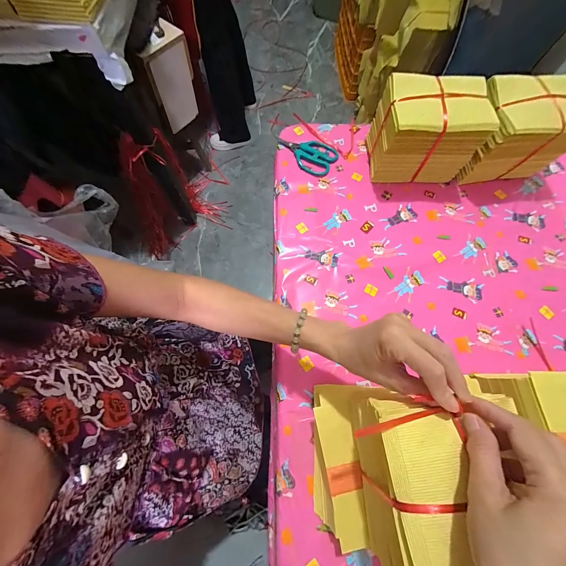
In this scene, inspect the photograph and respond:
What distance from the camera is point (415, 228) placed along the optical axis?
510 mm

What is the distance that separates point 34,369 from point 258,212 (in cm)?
126.4

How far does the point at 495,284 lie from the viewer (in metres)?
0.475

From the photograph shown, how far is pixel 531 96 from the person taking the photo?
1.434 feet

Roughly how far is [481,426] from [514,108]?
51.8 centimetres

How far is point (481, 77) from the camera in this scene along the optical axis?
434 mm

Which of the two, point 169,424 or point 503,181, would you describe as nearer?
point 169,424

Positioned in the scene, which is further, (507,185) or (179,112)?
(179,112)

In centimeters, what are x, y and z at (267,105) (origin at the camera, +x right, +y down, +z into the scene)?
(-9.4, -110.8, 163.5)

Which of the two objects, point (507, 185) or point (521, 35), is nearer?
point (507, 185)

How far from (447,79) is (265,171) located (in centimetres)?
113.2

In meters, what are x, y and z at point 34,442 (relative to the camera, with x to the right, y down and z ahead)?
(-0.157, 0.101, 0.169)

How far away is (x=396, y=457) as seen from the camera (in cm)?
22.8

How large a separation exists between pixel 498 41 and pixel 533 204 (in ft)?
2.446

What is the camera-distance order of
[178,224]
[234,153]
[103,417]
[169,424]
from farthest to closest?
[234,153] → [178,224] → [169,424] → [103,417]

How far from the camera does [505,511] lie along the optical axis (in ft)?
0.562

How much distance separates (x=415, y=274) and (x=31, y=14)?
99.6cm

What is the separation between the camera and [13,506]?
150 millimetres

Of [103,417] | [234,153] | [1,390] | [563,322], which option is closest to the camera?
[1,390]

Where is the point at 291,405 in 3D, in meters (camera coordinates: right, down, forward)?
(0.013, 0.184, 0.399)

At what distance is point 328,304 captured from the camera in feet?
1.506

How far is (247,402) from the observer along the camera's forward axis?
55.7cm

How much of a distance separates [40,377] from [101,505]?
128 mm
